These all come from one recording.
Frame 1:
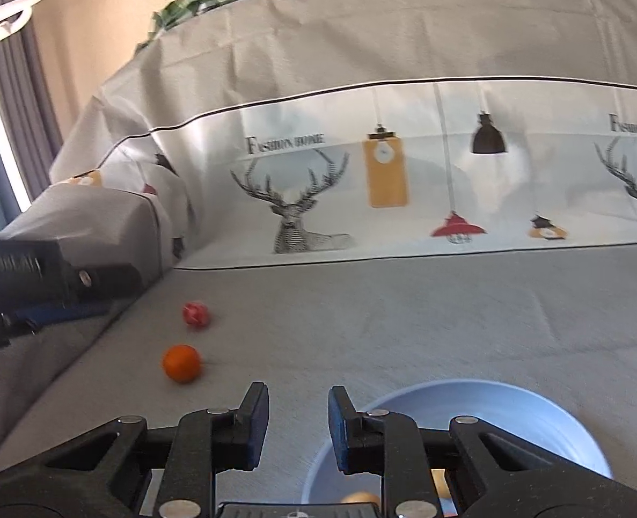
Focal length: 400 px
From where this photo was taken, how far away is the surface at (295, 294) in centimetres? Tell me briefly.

Roughly 49.1 cm.

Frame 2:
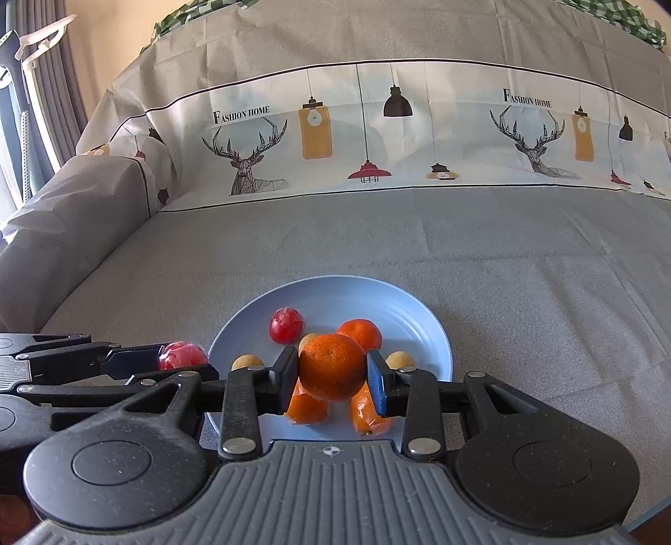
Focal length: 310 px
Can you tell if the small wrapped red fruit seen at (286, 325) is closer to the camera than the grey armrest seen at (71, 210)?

Yes.

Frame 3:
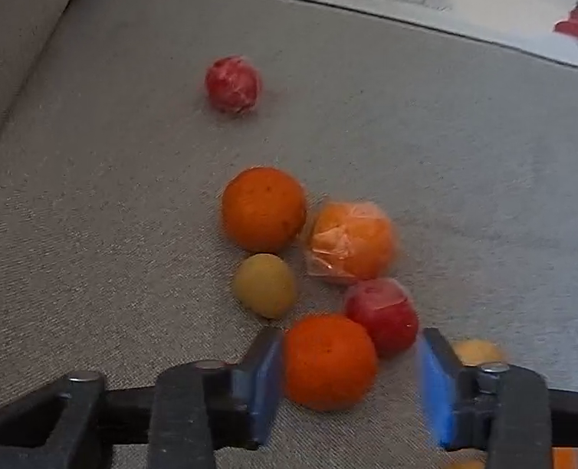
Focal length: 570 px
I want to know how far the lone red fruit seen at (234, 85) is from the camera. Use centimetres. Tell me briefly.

Estimated at 29.9 cm.

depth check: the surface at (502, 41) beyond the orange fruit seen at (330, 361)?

Yes.

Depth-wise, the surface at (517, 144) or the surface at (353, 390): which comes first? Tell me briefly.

The surface at (353, 390) is nearer.

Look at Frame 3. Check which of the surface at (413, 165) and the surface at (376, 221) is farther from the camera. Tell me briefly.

The surface at (413, 165), I'd say.

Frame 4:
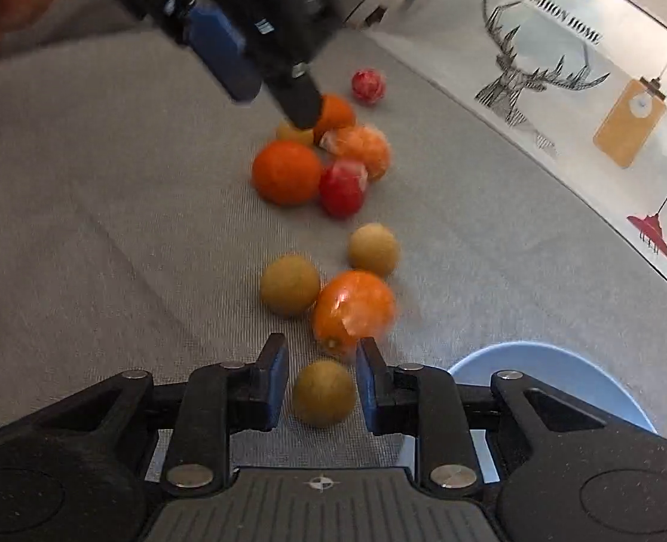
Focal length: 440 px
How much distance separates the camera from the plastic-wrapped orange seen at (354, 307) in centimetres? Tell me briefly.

19.2 cm, roughly.

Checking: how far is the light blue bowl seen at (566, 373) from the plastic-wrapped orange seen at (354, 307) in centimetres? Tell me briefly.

That's roughly 13.0 cm.

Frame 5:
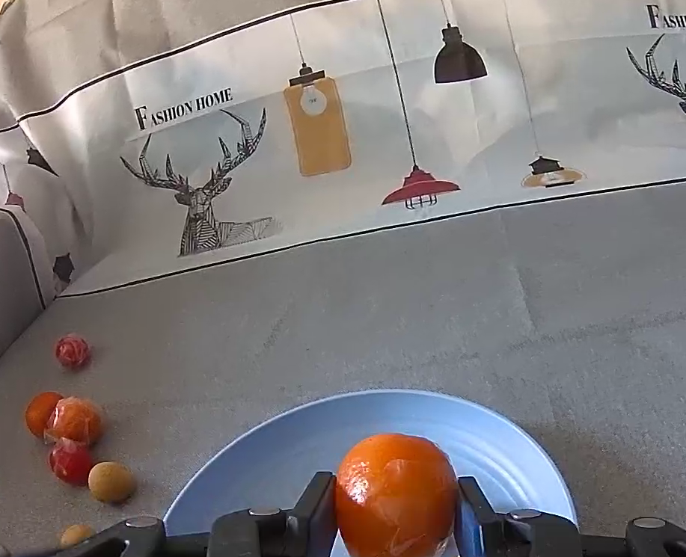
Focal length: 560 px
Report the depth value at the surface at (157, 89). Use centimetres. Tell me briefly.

Estimated at 63.5 cm.

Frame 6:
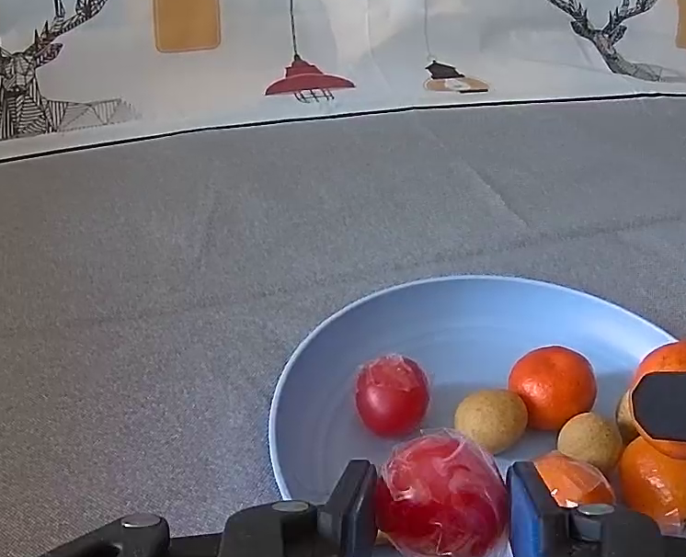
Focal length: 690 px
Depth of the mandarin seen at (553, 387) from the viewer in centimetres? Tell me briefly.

It's about 26.6 cm away.

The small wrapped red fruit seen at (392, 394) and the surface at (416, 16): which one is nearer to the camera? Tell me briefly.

The small wrapped red fruit seen at (392, 394) is closer.

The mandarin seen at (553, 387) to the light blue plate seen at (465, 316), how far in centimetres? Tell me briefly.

It comes to 6.9 cm.

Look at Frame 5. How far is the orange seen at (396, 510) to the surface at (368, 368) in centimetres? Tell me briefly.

About 25.1 cm, straight-line.

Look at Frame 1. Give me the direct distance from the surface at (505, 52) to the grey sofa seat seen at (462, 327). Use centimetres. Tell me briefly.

It comes to 44.9 cm.

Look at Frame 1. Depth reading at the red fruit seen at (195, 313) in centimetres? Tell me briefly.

About 44.5 cm.

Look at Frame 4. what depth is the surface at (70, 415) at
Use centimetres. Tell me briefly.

That's 7.1 cm.

